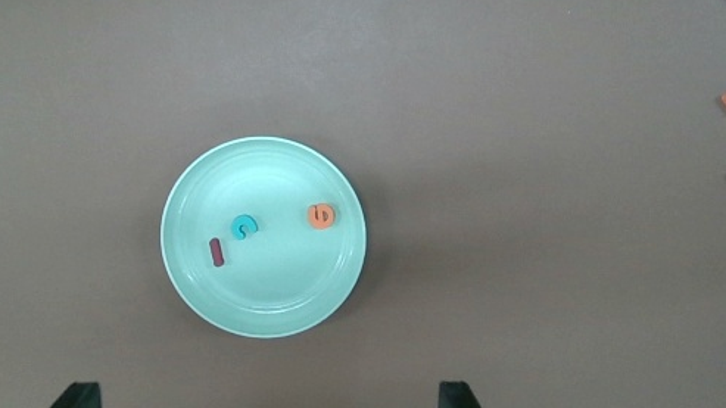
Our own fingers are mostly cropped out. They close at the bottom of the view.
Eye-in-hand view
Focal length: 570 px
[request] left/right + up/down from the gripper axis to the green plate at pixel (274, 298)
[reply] Left by 0.9 in and down by 3.7 in
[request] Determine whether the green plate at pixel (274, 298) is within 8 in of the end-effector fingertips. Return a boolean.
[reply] False
